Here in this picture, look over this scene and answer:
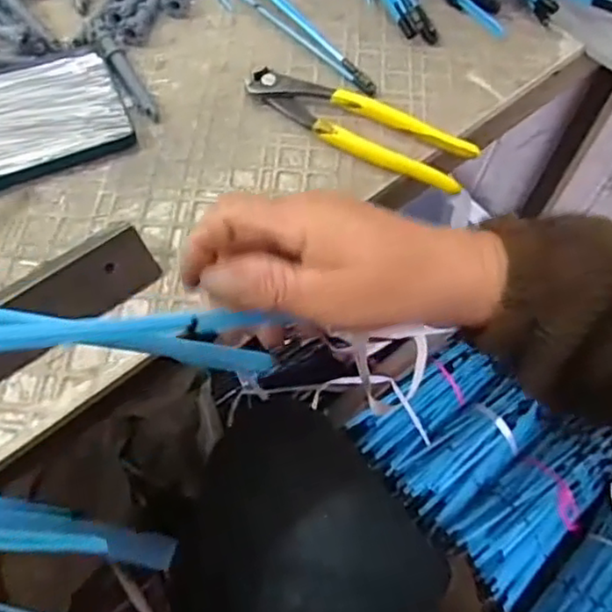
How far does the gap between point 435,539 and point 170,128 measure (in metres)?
0.760

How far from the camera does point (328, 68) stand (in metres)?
0.466

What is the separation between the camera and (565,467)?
105.2cm

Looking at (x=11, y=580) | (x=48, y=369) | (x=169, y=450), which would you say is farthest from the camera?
(x=169, y=450)

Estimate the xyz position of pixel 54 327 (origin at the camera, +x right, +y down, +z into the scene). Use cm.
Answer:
(-9.0, 0.7, 23.5)

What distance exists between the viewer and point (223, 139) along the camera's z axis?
0.438 meters

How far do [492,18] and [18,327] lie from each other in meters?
0.428

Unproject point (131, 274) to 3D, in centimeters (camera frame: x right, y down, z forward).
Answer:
(-10.1, -2.0, 37.8)

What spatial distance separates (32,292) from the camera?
355 mm

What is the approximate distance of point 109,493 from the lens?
2.948 ft

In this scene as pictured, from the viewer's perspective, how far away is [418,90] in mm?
464

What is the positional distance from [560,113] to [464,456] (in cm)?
54.3

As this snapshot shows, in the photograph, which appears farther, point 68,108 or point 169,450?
point 169,450

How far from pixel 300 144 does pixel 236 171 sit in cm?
4.9

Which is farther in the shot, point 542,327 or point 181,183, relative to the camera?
point 181,183

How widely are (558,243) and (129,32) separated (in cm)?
35.4

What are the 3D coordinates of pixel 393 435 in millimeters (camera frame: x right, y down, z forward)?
(137, 197, 1059)

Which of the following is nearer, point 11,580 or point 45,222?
point 45,222

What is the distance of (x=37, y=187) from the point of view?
41.1 centimetres

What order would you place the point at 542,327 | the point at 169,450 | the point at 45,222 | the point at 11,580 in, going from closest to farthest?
the point at 542,327
the point at 45,222
the point at 11,580
the point at 169,450

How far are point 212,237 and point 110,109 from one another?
0.225 meters

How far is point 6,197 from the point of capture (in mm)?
408

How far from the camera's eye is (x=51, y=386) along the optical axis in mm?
357
